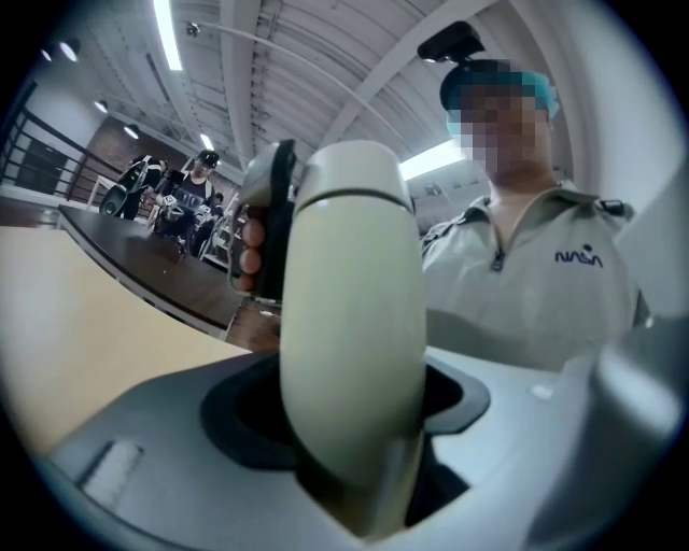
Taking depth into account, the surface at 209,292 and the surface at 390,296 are 38 inches apart.
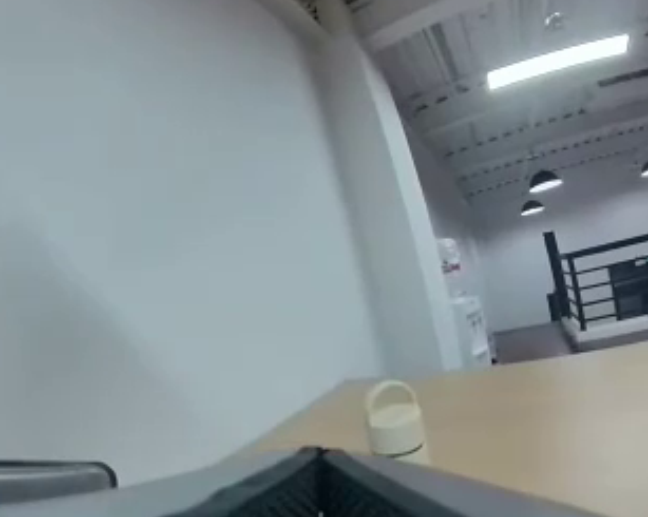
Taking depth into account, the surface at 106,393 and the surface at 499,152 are 203 inches apart.
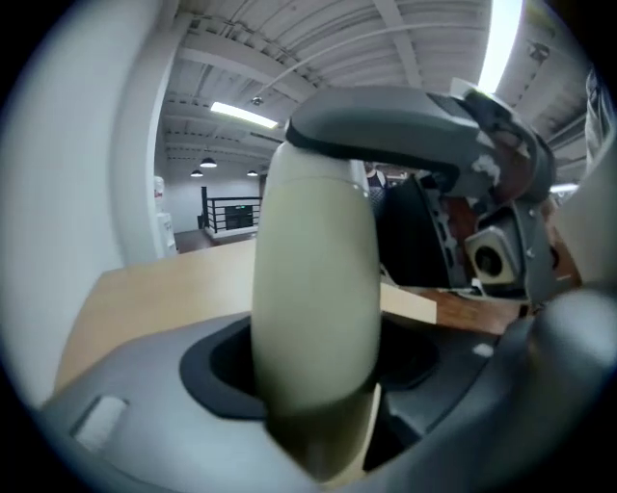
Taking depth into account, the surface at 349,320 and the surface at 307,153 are 4 inches apart.
